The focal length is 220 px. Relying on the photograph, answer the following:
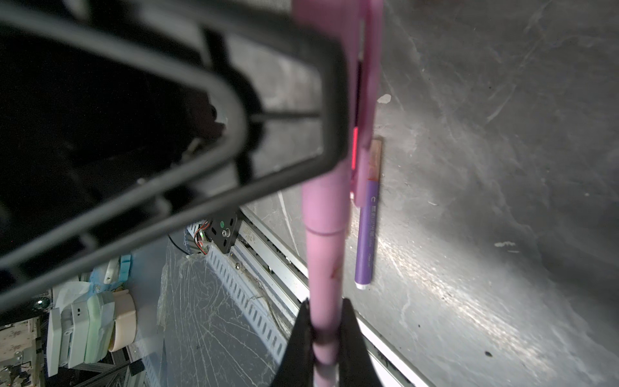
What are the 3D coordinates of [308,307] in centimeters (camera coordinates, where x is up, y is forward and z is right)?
(-4.4, 8.4, -0.5)

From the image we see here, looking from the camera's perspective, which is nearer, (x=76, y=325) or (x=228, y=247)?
(x=228, y=247)

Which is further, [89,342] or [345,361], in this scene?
[89,342]

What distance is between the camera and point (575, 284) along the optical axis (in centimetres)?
13.7

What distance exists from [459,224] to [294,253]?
180mm

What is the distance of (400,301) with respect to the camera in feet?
0.65

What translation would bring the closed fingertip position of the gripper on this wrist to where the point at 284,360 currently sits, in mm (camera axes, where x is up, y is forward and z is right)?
(4, -32, -10)

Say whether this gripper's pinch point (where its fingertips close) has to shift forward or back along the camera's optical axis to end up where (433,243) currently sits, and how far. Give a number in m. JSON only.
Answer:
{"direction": "forward", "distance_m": 0.089}

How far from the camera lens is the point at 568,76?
5.52 inches

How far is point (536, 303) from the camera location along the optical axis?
0.15m

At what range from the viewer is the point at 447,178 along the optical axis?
17.8 cm

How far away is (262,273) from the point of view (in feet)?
0.99

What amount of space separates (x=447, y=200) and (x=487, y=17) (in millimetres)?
134

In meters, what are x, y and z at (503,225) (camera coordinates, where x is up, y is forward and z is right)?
(-0.026, 0.158, 0.131)

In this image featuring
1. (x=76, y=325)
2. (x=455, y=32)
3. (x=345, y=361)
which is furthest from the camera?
(x=76, y=325)

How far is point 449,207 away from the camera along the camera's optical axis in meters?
0.18

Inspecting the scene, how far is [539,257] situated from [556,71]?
11.7 cm

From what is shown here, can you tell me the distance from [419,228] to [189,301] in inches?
17.15

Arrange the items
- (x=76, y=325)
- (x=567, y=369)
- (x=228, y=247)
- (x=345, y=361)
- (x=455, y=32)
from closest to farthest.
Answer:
1. (x=345, y=361)
2. (x=567, y=369)
3. (x=455, y=32)
4. (x=228, y=247)
5. (x=76, y=325)

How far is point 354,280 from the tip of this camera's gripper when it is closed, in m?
0.12

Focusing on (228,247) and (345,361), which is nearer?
(345,361)

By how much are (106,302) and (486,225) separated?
0.76m

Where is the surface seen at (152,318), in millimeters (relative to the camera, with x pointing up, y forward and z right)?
(-289, 508, -398)

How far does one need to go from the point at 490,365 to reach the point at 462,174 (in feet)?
0.44

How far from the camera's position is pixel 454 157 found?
0.576 ft

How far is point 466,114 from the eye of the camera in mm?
171

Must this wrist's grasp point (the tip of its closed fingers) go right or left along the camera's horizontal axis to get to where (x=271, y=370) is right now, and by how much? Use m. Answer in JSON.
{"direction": "left", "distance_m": 0.066}
